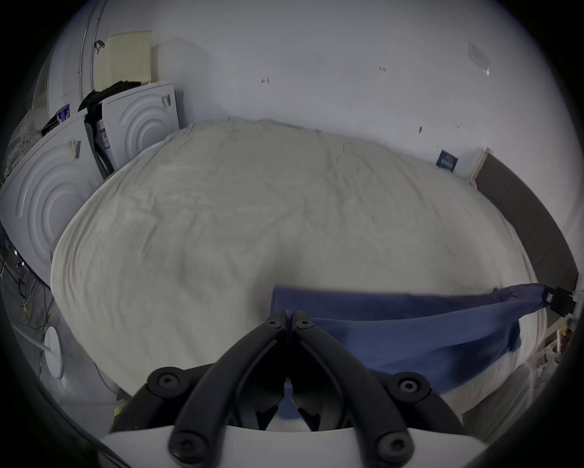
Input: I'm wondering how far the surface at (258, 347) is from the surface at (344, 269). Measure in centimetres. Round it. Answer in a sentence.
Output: That's roughly 21 cm.
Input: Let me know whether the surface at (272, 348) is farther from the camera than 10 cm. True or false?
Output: false
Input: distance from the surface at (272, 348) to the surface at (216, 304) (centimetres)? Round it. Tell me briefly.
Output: Close to 16 cm.
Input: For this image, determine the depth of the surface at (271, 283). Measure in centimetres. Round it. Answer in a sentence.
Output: The camera is 23 cm from the surface at (271, 283).
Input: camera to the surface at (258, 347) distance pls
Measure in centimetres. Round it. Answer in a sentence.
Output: It's about 7 cm away.
